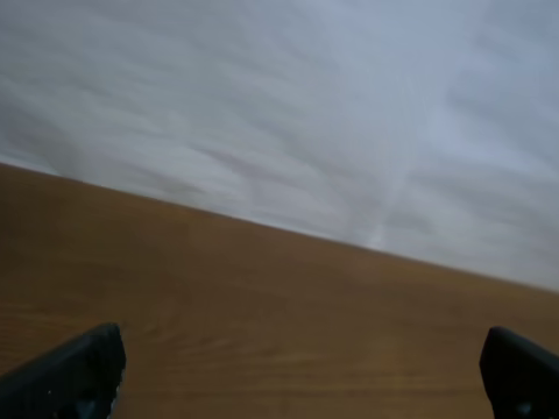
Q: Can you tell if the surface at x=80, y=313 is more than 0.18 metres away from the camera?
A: Yes.
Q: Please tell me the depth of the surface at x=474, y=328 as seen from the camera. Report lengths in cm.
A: About 59.2 centimetres.
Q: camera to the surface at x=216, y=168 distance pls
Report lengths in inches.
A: Maybe 24.9 inches.
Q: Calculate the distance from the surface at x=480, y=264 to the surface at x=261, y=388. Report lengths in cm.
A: Around 53.7 centimetres, point to point.
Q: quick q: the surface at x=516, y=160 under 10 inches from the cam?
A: No.
